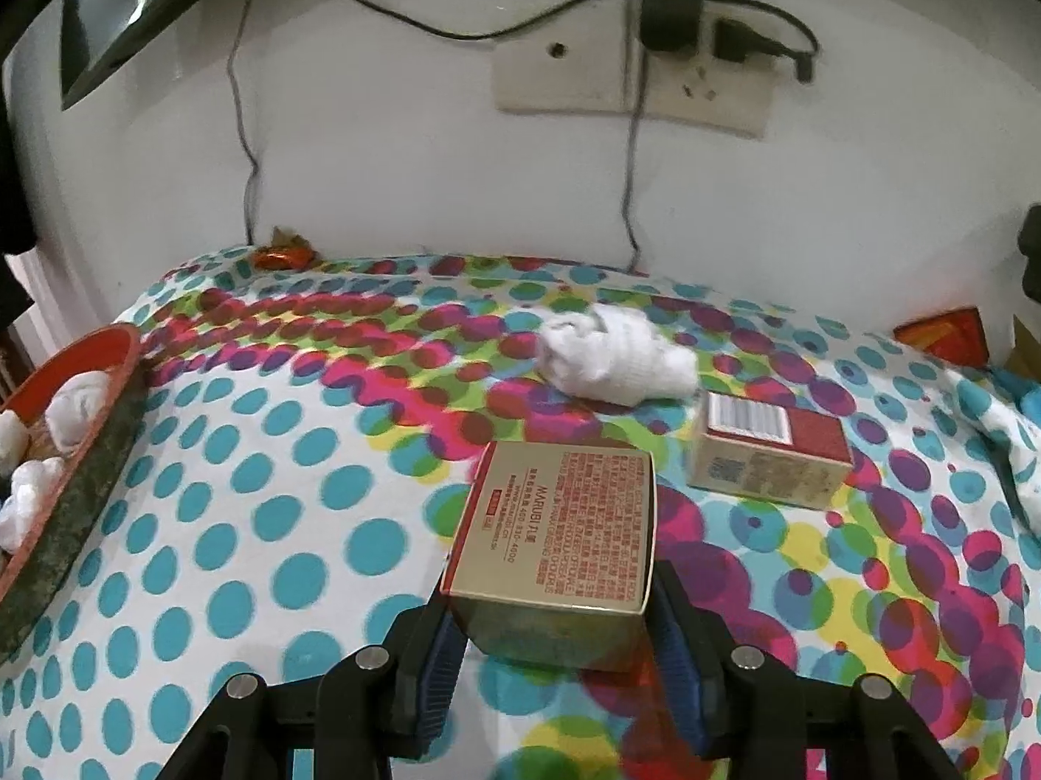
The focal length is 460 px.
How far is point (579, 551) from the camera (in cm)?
9.2
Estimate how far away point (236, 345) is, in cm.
25.1
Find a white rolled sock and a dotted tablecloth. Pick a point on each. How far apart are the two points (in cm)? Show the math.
White rolled sock: at (615, 364), depth ≈ 18.5 cm
Dotted tablecloth: at (265, 545), depth ≈ 15.2 cm
Offset in the image plane ≈ 15.9 cm
Depth offset = 18.5 - 15.2 = 3.3 cm
Total distance = sqrt(offset in the image plane^2 + depth offset^2) = sqrt(15.9^2 + 3.3^2) = 16.2 cm
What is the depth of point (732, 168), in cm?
22.5
